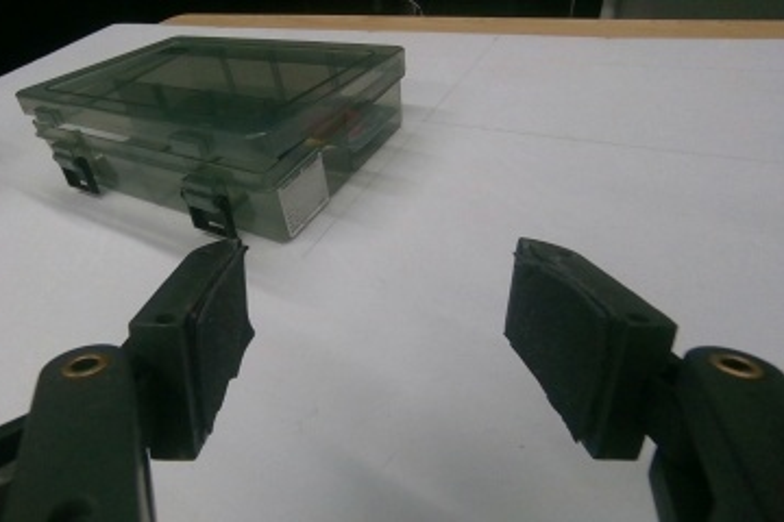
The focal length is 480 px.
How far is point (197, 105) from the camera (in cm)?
29.0
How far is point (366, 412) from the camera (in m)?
0.159
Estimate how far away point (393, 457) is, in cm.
14.6
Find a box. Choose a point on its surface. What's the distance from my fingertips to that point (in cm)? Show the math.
Where the fingertips would meet: at (378, 288), depth ≈ 11.2 cm
Box: at (225, 127), depth ≈ 20.1 cm
Ahead = object depth - fingertip depth = 20.1 - 11.2 = 8.9 cm
Right of the fingertips ≈ -5.8 cm
Down from the fingertips ≈ -6.4 cm
Straight-line distance = sqrt(ahead^2 + right^2 + down^2) = sqrt(8.9^2 + (-5.8)^2 + (-6.4)^2) = 12.4 cm
